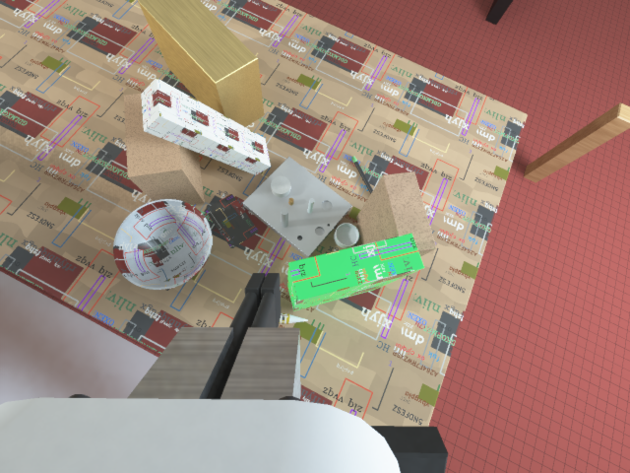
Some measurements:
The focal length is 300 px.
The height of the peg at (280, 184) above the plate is 14 mm.
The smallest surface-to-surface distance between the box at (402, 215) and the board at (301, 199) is 17 mm.
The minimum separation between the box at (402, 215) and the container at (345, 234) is 7 mm.
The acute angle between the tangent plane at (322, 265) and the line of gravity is 90 degrees.
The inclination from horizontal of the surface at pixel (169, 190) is 90 degrees.
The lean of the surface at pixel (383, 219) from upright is 0 degrees.
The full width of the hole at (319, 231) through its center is 16 mm.
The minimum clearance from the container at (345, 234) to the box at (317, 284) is 39 mm.
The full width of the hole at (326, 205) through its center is 19 mm.
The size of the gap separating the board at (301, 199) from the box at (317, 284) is 37 mm.
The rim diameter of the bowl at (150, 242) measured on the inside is 130 mm.
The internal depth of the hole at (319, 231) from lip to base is 8 mm.
